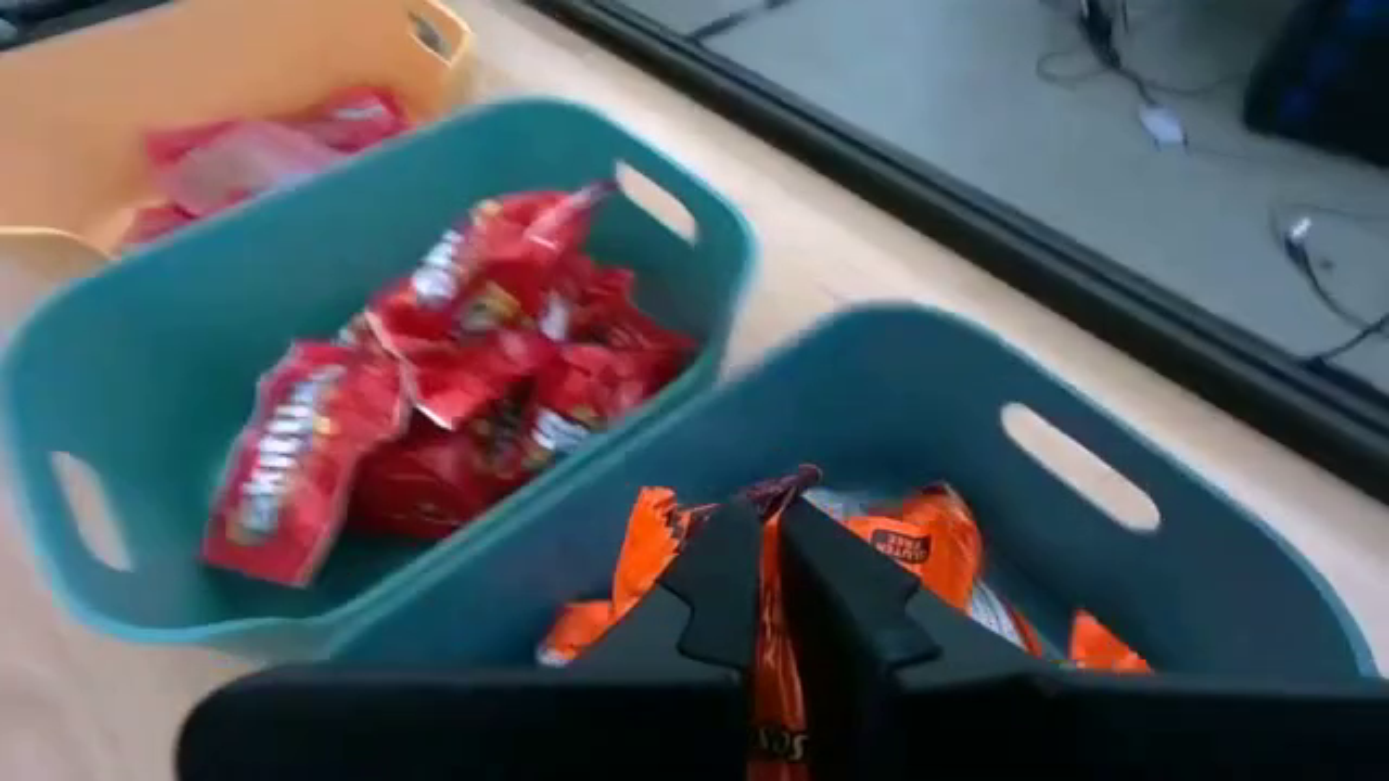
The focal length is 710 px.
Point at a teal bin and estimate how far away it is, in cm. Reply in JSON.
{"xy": [142, 354], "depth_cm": 23.3}
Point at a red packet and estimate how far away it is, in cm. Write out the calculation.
Pixel: (330, 398)
Endpoints: (260, 577), (354, 351)
Apparent size = sqrt((354 - 260)^2 + (577 - 351)^2) = 245 px
True size ≈ 7.4 cm
Depth = focal length * true size / apparent size = 710 * 7.4 / 245 = 21.4 cm
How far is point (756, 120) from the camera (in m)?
0.391
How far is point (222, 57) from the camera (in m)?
0.353
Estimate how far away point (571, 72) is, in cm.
44.4
